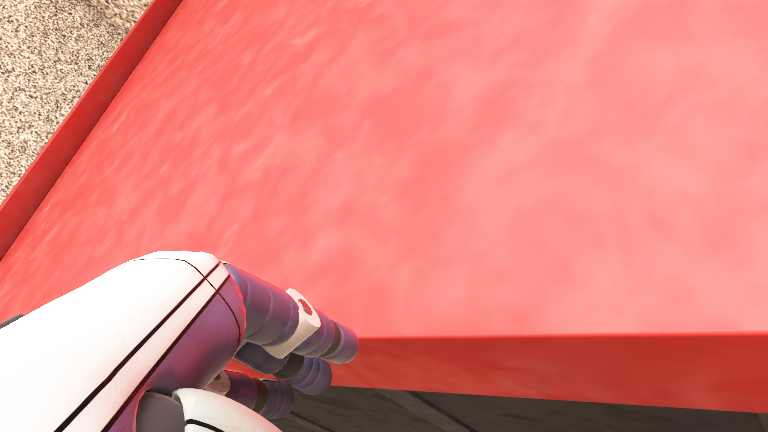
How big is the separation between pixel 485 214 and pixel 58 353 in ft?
0.673

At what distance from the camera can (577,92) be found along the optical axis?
0.260 meters

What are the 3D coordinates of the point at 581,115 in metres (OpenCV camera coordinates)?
(0.094, -0.048, 0.250)

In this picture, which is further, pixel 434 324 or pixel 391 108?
pixel 391 108

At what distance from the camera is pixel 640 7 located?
0.267 meters

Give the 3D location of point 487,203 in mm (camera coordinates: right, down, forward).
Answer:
(50, -6, 255)

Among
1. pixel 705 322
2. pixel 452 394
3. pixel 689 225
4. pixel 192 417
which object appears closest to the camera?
pixel 192 417

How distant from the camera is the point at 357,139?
0.360 m

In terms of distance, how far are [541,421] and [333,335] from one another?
1.283 feet

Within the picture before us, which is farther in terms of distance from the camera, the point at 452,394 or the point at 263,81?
the point at 263,81

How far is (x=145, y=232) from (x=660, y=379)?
44.3 cm

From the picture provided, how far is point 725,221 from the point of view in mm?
183

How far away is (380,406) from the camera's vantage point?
615 millimetres

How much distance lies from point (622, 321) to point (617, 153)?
0.078m

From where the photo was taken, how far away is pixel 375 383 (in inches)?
12.70

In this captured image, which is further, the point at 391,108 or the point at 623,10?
the point at 391,108

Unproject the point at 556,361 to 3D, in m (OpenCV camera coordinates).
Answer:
(0.071, 0.060, 0.218)

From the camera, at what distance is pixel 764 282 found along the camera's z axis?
0.542 feet

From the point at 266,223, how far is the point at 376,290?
13.4cm

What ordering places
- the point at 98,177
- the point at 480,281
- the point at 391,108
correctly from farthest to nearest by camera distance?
the point at 98,177, the point at 391,108, the point at 480,281

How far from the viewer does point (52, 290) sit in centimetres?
55.9

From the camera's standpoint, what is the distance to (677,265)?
0.184 metres

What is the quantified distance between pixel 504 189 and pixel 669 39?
102mm
